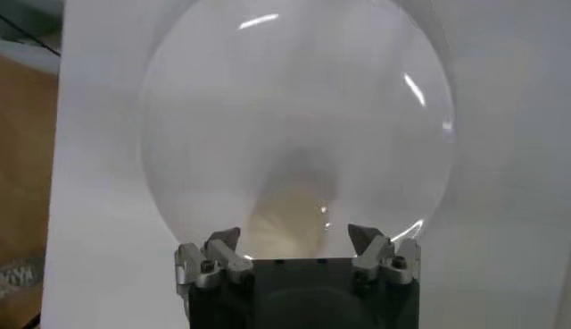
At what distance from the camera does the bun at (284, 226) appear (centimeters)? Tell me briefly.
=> Along the camera's viewing axis, the bun at (284, 226) is 31 cm out.
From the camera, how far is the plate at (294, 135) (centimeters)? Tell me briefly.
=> Seen from the camera, the plate at (294, 135) lies at a depth of 31 cm.
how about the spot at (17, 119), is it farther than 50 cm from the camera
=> yes
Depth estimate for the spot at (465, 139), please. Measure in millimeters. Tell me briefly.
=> Looking through the camera, the spot at (465, 139) is about 331 mm away.
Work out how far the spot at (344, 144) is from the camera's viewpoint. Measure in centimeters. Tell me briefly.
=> The camera sees the spot at (344, 144) at a depth of 32 cm.
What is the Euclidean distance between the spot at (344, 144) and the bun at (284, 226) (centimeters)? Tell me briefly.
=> The spot at (344, 144) and the bun at (284, 226) are 11 cm apart.
